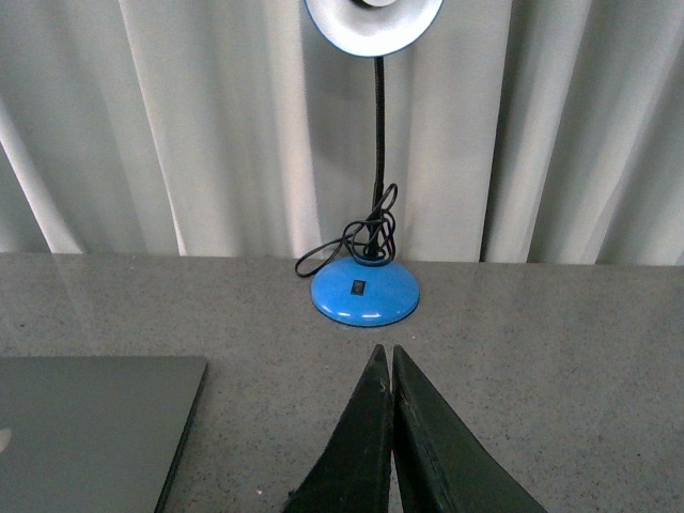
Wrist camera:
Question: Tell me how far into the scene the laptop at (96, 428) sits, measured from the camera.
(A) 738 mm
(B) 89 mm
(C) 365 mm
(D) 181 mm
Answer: C

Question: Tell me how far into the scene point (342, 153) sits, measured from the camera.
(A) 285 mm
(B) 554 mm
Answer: B

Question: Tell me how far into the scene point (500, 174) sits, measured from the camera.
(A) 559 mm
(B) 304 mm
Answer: A

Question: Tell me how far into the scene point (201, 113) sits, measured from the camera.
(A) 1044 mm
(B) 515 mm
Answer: B

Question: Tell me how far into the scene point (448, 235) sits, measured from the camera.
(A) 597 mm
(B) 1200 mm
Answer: A

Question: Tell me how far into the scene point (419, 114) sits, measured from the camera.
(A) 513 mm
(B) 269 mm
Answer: A

